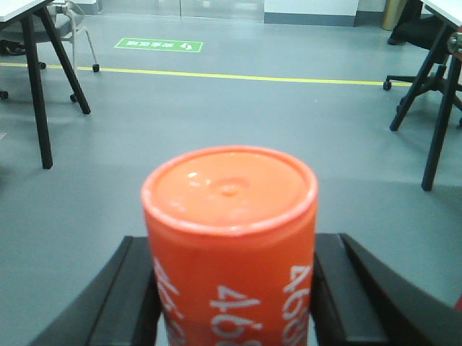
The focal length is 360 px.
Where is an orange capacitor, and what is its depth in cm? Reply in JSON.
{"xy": [229, 210], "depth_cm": 7.8}
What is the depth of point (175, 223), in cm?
7.6
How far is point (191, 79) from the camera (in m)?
2.608
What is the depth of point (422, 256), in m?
1.356
